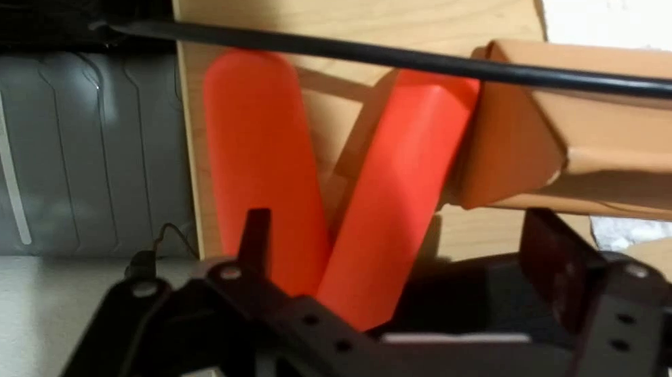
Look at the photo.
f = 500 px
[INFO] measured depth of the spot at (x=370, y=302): 18.1 centimetres
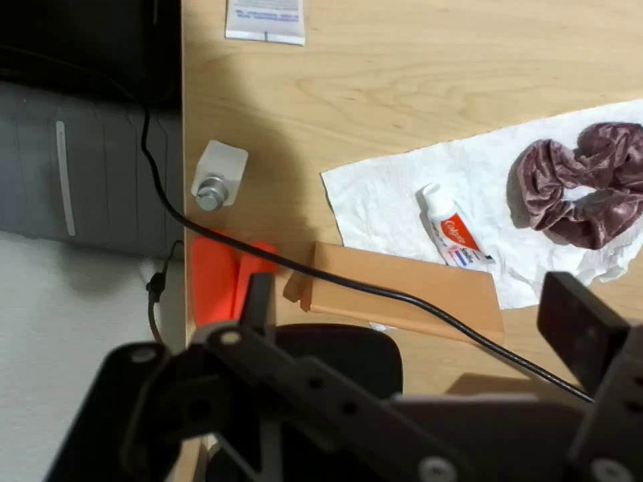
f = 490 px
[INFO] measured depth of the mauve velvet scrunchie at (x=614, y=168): 36.9 centimetres
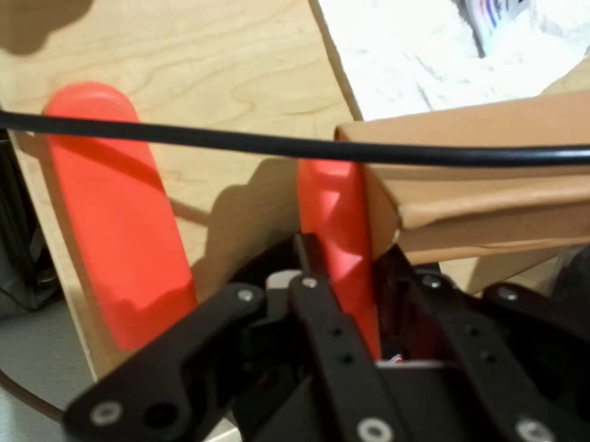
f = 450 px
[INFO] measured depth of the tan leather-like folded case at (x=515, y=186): 13.7 centimetres
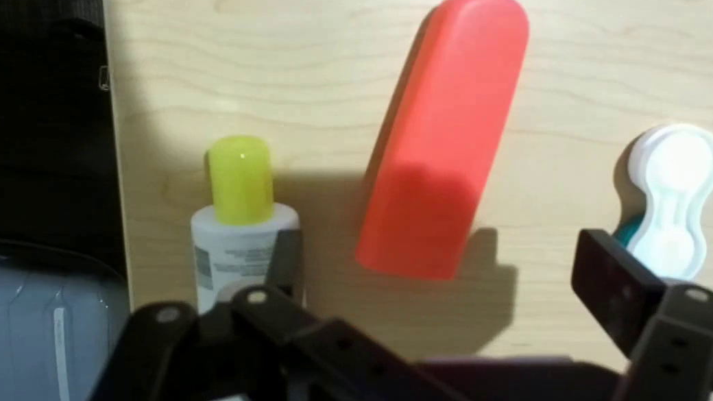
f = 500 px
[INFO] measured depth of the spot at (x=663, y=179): 19.3 centimetres
